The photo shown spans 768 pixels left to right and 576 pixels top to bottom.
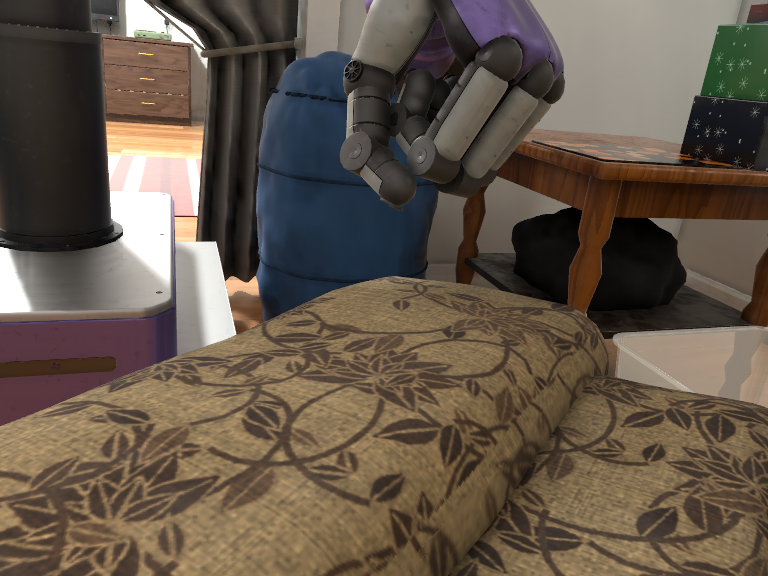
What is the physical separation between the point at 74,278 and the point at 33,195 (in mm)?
175

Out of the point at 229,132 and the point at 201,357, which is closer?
the point at 201,357

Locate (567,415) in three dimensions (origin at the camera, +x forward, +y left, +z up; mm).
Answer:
(386, -117, -81)

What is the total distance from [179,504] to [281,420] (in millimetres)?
67

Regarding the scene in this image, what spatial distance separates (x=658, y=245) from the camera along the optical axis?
1.127 m

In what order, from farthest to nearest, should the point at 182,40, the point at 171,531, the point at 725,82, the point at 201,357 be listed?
the point at 182,40 → the point at 725,82 → the point at 201,357 → the point at 171,531

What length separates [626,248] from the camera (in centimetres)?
110.9

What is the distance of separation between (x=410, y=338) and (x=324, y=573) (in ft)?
0.632

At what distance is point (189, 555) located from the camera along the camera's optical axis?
20.8 centimetres

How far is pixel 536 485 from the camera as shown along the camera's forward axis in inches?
12.45

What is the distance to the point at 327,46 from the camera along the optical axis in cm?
138.4

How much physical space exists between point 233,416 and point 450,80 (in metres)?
0.322

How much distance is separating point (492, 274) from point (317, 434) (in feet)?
3.368

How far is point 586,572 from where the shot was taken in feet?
0.839

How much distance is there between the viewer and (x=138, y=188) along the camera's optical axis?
2.605m

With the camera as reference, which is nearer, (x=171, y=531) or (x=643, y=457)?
(x=171, y=531)

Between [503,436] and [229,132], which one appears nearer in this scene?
[503,436]

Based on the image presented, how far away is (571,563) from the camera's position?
0.261m

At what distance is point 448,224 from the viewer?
1.658m

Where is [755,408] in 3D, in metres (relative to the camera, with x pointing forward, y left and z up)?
(0.389, -0.238, -0.077)

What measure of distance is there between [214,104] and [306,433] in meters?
1.340

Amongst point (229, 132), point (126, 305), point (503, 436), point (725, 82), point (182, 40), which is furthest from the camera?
point (182, 40)

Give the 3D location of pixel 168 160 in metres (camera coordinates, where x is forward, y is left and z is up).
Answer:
(3.300, 1.172, 0.694)
